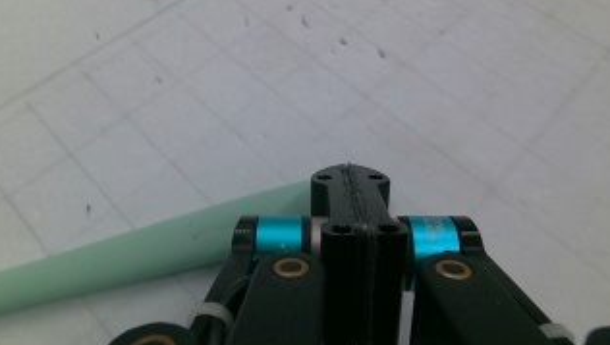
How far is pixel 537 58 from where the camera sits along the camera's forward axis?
14.7 centimetres

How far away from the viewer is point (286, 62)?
14.4 cm

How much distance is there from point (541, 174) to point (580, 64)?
51mm

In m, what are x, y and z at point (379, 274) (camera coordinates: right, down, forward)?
(0.013, 0.018, 0.073)

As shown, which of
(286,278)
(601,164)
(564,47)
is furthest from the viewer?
(564,47)

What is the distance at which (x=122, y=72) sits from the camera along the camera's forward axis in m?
0.141

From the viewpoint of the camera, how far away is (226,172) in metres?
0.123

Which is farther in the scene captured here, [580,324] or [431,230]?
[580,324]

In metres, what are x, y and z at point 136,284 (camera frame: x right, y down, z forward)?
(-0.043, 0.029, 0.107)

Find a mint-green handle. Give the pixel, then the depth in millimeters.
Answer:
(109, 263), 107 millimeters

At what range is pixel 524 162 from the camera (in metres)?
0.127

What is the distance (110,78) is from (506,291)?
0.434 ft

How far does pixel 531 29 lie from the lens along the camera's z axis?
154mm

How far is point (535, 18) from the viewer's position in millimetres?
157

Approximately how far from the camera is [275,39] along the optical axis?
14.9 centimetres

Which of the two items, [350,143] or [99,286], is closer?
[99,286]

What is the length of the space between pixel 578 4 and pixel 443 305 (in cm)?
15.7

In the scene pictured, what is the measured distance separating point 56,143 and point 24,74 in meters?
0.033
